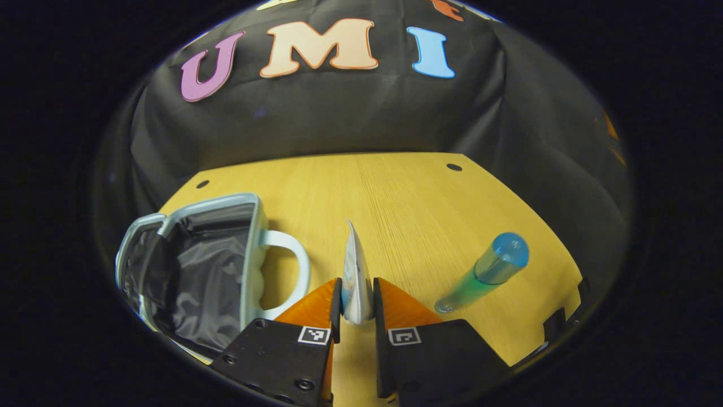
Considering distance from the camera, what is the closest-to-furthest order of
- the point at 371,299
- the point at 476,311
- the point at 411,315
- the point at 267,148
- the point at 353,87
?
1. the point at 411,315
2. the point at 371,299
3. the point at 476,311
4. the point at 353,87
5. the point at 267,148

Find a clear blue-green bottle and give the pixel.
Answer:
(486,272)

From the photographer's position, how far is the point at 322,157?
21.42 inches

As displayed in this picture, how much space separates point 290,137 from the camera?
0.497 meters

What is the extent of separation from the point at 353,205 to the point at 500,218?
327 millimetres

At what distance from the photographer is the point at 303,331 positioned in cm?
6.1

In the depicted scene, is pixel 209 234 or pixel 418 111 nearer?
pixel 209 234

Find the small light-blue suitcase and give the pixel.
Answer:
(195, 265)

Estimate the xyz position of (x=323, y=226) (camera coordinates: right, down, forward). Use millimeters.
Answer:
(-62, 37, 297)

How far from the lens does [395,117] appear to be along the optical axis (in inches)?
19.30

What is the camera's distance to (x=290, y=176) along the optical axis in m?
0.445

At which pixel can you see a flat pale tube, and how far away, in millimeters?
(355,272), 108 millimeters

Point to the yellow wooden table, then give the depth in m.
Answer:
[395, 192], 0.382 m

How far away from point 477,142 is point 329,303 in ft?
2.550

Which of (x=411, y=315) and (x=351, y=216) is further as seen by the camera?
(x=351, y=216)

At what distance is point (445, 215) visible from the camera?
323 mm

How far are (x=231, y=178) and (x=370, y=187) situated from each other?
423 mm

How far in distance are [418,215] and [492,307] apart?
0.741 ft

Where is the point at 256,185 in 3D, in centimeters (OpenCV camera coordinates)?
(-27.2, -6.4, 41.1)

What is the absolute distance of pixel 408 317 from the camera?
7.9cm

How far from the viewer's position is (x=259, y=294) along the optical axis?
0.164 m
